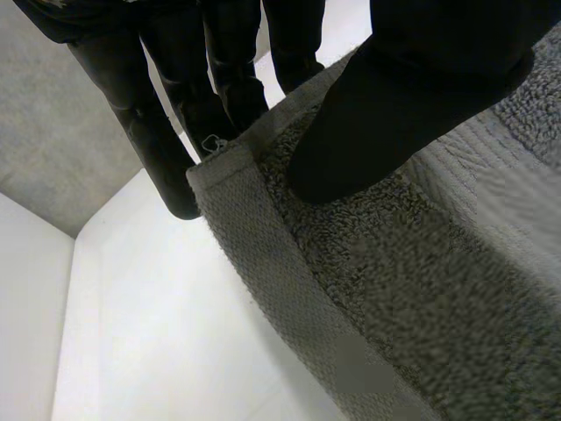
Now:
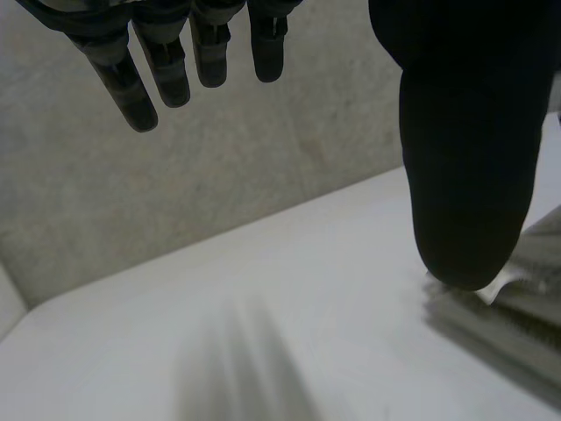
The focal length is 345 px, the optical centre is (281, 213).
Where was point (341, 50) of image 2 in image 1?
out of view
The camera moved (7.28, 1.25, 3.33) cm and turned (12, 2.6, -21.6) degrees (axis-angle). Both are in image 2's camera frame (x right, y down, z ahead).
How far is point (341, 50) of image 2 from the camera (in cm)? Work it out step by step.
Match in image 1: out of view, so can't triangulate
Depth ≈ 68.6 cm
